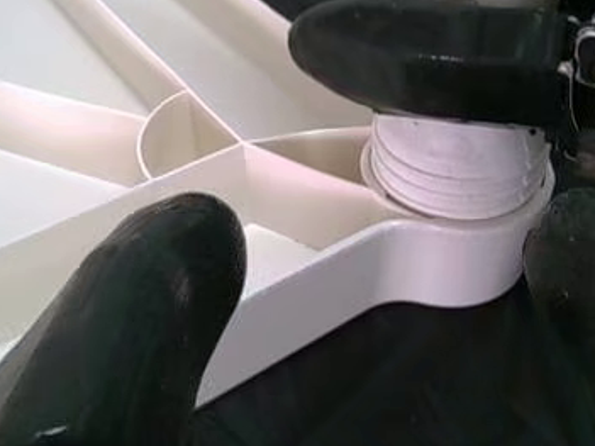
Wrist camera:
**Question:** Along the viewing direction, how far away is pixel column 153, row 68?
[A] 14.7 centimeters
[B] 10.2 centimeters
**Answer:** A

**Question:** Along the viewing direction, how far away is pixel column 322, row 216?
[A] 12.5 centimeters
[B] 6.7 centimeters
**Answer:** A

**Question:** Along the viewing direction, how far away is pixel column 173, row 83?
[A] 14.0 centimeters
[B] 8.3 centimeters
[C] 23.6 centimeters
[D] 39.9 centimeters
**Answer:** A

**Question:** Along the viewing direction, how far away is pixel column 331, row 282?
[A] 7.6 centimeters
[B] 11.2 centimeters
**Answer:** B

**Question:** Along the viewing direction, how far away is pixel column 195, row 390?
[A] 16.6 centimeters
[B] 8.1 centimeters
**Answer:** B

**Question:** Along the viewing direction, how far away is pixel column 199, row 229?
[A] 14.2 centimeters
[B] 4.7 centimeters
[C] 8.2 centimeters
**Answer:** C

